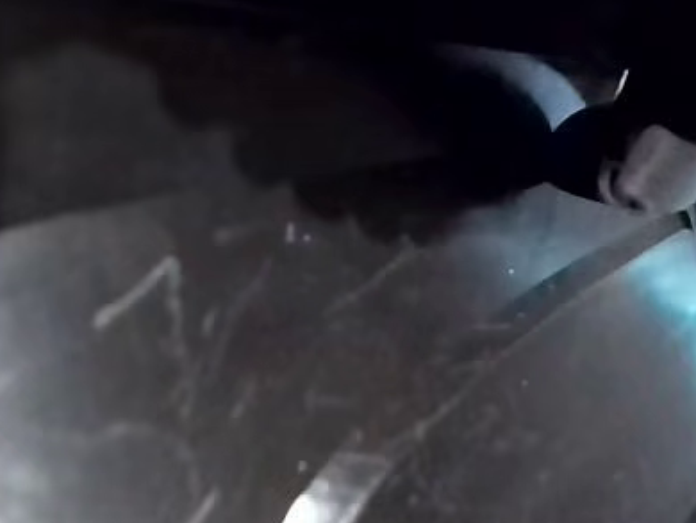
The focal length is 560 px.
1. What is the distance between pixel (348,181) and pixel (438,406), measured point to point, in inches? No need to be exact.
Just about 2 in.
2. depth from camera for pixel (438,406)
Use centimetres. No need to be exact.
I'd estimate 11 cm.
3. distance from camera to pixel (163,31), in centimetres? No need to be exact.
The camera is 8 cm from pixel (163,31).
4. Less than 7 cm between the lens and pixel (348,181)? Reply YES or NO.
NO
